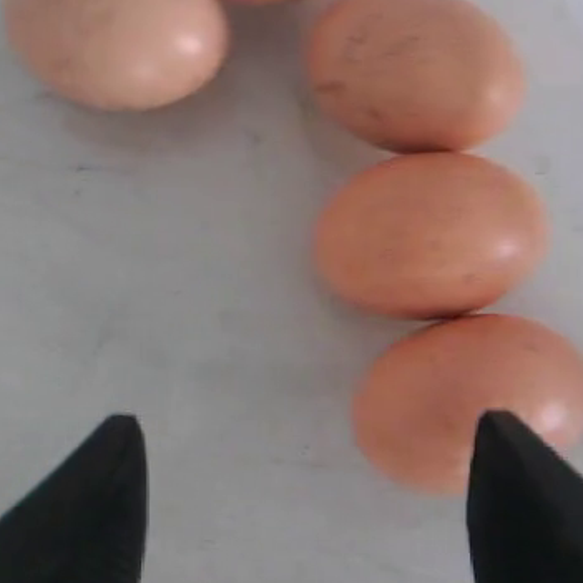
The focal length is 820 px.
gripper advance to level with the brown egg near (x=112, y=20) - 10 cm
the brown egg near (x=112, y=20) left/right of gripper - Left
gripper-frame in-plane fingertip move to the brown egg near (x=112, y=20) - Left by 5 cm, up by 6 cm
